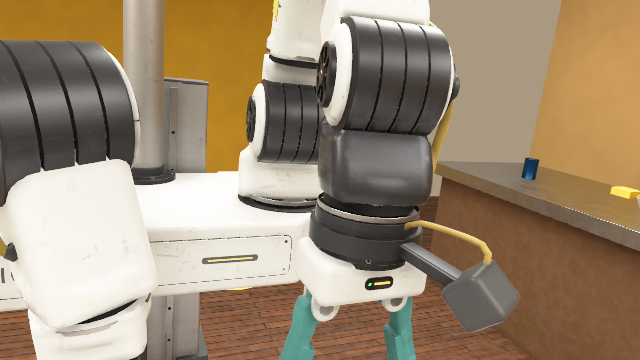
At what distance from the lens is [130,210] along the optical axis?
10.19 inches

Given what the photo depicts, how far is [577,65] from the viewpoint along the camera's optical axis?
3.390m

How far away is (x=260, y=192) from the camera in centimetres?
57.0

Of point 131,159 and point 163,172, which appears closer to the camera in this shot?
point 131,159

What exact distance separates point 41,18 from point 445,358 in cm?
530.2

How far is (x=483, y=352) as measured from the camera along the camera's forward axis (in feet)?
8.070

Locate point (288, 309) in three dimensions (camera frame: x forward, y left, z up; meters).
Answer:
(2.704, 0.195, -0.801)

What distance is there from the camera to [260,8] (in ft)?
18.777

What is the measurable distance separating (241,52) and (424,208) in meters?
3.104

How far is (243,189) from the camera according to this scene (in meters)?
0.565

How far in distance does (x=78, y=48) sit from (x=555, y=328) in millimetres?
2643

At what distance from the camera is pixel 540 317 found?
241.0cm

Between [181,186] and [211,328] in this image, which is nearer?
[181,186]

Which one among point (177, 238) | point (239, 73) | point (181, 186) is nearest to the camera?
point (177, 238)

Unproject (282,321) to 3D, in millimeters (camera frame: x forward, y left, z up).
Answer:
(2566, 220, -831)

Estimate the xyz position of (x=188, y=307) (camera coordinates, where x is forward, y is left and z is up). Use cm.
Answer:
(75.8, 22.8, -22.1)

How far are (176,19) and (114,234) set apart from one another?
5.747m

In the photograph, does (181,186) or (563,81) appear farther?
(563,81)

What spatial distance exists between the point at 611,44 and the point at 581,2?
45.1 centimetres

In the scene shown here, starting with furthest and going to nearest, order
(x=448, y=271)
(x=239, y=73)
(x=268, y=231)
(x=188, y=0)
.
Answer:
(x=239, y=73) > (x=188, y=0) > (x=268, y=231) > (x=448, y=271)

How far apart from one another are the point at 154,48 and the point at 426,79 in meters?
0.466

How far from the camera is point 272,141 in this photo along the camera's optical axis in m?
0.525

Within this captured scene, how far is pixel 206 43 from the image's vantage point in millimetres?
5578
